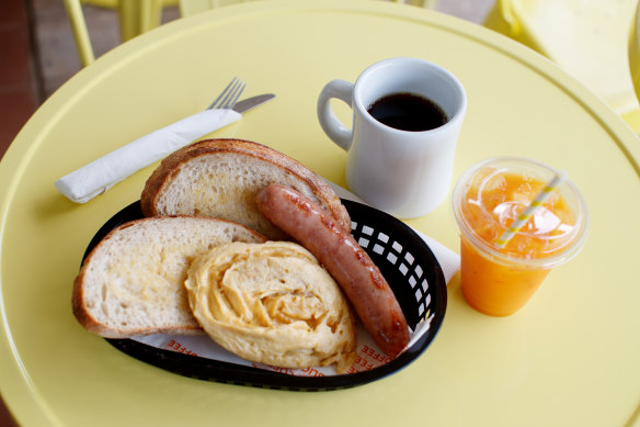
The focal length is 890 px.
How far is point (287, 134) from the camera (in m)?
0.698
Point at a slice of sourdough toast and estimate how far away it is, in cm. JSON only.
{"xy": [232, 183], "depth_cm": 60.4}
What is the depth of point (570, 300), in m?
0.609
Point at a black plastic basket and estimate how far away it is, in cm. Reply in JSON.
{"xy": [390, 259], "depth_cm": 61.2}
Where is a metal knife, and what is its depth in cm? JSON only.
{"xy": [149, 150], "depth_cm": 65.9}
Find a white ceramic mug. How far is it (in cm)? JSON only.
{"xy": [392, 149], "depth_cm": 60.1}
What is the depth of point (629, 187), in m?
0.666
